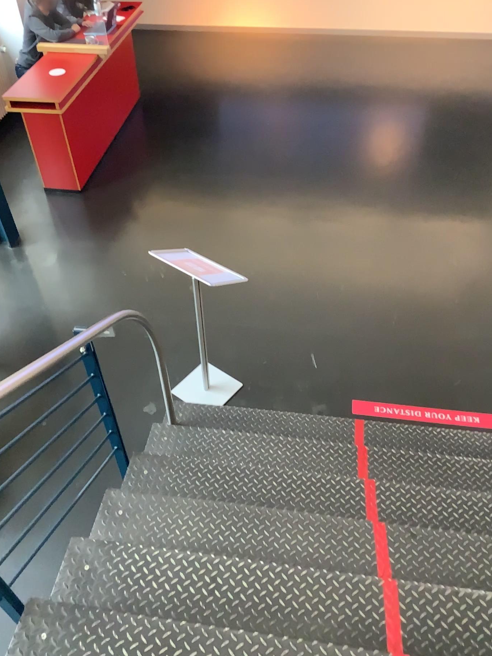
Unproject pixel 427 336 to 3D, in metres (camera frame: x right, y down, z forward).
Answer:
(1.24, 0.06, 3.94)

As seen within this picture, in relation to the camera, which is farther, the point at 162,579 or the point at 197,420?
the point at 197,420

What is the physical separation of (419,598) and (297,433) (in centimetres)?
128

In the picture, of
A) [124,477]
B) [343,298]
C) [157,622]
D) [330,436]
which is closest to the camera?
[157,622]

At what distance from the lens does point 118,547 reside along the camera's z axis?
2.16 m

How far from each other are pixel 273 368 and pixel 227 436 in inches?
33.2

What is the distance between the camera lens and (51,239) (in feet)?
15.8

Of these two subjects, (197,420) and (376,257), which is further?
(376,257)

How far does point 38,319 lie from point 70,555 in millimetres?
2403

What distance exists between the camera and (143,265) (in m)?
4.51

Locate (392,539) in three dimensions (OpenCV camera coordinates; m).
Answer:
(0.57, 0.82, 2.26)

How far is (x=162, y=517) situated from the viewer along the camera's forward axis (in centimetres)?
235

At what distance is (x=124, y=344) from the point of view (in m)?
3.81

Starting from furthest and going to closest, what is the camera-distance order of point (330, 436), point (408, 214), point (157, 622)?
1. point (408, 214)
2. point (330, 436)
3. point (157, 622)

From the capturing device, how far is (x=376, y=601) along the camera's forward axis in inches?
75.4

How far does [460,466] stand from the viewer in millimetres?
2861

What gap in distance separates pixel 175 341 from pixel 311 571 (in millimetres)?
2226

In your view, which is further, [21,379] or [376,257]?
[376,257]

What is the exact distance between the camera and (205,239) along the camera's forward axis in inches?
184

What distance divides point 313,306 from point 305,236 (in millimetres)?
833

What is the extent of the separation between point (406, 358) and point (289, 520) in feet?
5.93

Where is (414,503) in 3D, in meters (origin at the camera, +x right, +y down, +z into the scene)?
(0.72, 0.75, 2.49)

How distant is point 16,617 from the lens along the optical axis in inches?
70.3
